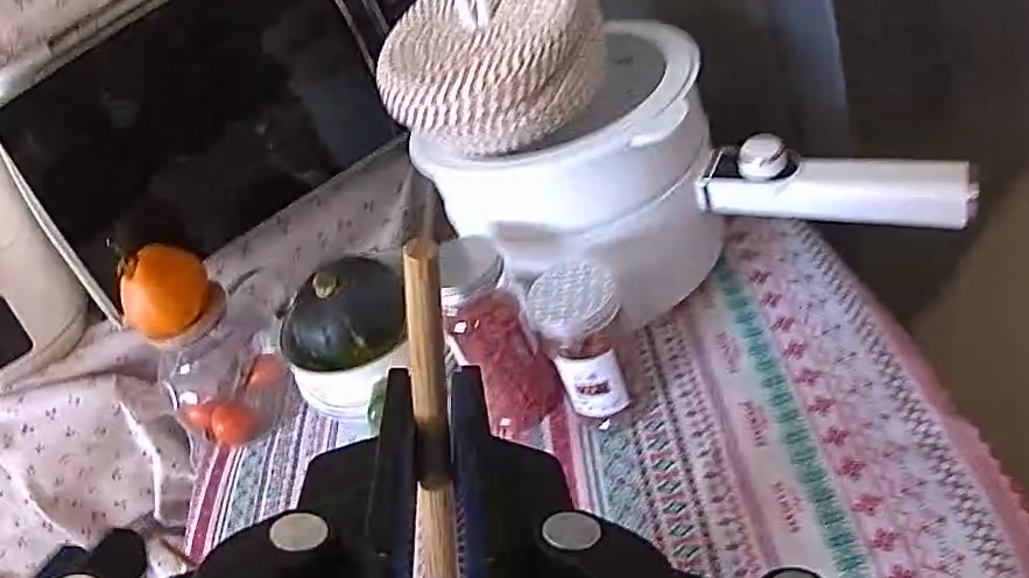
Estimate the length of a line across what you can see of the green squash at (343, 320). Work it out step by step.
Actual size ≈ 9.2 cm
Edge pixels: (343, 259), (343, 369)
Size in pixels = 369 - 259 = 110 px
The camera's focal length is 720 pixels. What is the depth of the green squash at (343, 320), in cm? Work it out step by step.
Depth = focal length × actual size / size in pixels = 720 × 9.2 / 110 = 60.2 cm
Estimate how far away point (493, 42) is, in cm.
46.6
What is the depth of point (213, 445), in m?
0.634
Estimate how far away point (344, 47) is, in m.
0.671
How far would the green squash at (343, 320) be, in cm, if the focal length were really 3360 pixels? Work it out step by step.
Depth = focal length × actual size / size in pixels = 3360 × 9.2 / 110 = 281.0 cm
